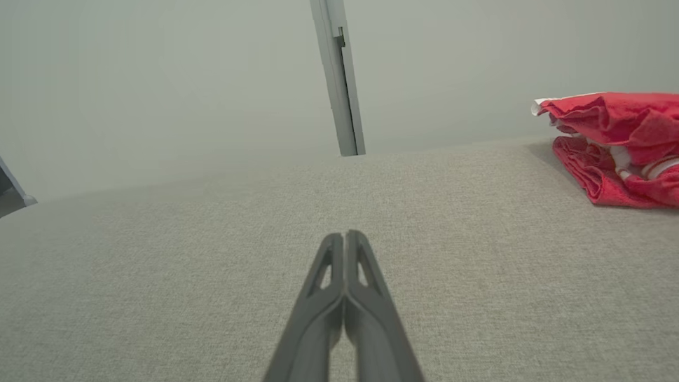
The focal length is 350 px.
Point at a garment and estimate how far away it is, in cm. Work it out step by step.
Location: (660, 149)
Edge pixels: (658, 206), (660, 93)
Size in the image = sqrt((660 - 658)^2 + (206 - 93)^2) = 113 px
Actual size: about 8.2 cm
Depth = focal length * actual size / size in the image = 350 * 8.2 / 113 = 25.4 cm
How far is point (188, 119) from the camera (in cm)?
79.9
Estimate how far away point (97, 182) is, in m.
0.934
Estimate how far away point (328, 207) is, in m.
0.330
